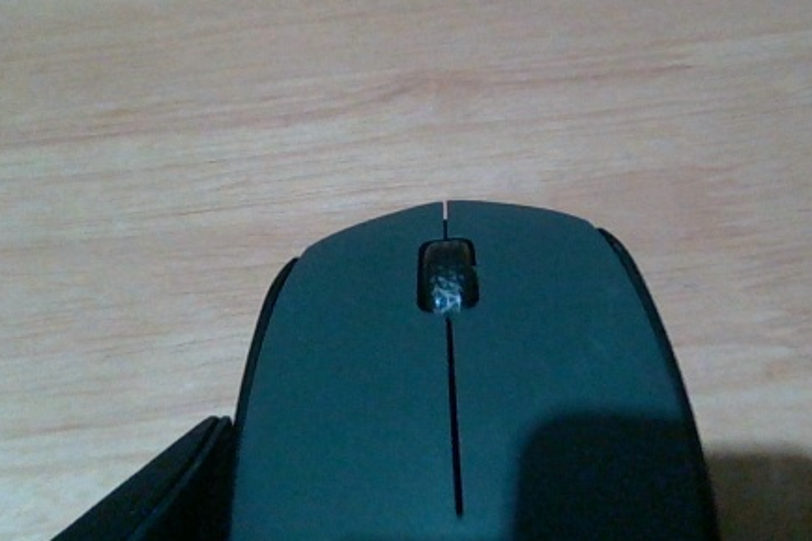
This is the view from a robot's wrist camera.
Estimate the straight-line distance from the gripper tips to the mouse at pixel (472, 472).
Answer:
Approx. 2.0 cm.
